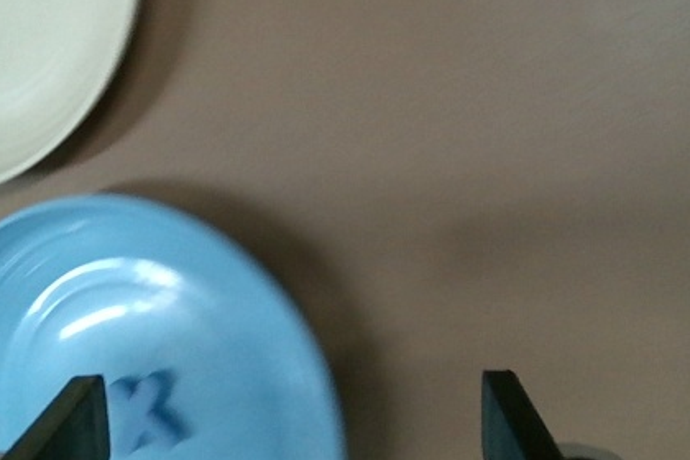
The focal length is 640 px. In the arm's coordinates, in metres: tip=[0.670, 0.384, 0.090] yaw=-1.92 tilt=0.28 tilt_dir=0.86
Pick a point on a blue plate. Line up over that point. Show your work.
Blue plate: at (122, 288)
Spot straight below the gripper: (370, 296)
Error right in the picture ~ -0.106 m
Error up in the picture ~ 0.000 m
Picture right, in the arm's axes = (cos(yaw), sin(yaw)) = (cos(-1.92), sin(-1.92)) = (-0.342, -0.940)
Picture up, in the arm's axes = (-sin(yaw), cos(yaw)) = (0.940, -0.342)
Move = error right * picture right + error up * picture up = -0.106 * (-0.342, -0.940) + 0.000 * (0.940, -0.342) = (0.036, 0.100) m
Target = tip + move = (0.670, 0.384) + (0.036, 0.100) = (0.706, 0.484) m
Length of the move = sqrt(0.036**2 + 0.100**2) = 0.106 m
Lined up already (within 0.02 m)? 0.106 >= 0.02, so no
